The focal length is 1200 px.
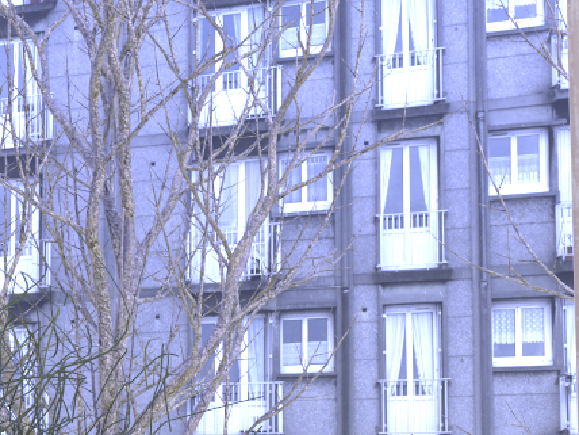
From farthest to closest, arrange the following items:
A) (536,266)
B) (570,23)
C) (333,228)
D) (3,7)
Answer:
(333,228)
(536,266)
(3,7)
(570,23)

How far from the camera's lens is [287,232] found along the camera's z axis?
4879 millimetres

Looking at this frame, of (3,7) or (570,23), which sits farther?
(3,7)

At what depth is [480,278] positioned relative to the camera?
454 centimetres

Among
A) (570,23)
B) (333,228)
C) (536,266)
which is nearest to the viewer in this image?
(570,23)

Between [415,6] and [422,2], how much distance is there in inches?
1.2

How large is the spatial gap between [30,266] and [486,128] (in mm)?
2084

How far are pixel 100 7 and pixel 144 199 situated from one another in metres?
2.05

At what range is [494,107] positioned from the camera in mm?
4642

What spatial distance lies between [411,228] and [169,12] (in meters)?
1.46

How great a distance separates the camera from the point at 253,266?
16.1ft

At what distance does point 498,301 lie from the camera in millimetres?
4502

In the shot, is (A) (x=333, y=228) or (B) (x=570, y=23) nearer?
(B) (x=570, y=23)

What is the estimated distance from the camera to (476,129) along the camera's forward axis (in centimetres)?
465

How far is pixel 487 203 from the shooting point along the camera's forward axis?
459 centimetres

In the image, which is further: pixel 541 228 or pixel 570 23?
pixel 541 228

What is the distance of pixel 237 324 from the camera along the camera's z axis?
343cm

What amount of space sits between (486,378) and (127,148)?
1889 millimetres

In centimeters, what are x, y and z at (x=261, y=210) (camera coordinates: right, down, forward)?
(-7, -2, 313)

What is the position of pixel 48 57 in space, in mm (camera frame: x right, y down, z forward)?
(-1065, -699, 5458)

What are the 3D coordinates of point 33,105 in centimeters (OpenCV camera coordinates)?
(-113, -49, 545)

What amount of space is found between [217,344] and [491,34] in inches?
83.4

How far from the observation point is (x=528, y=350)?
14.5 ft
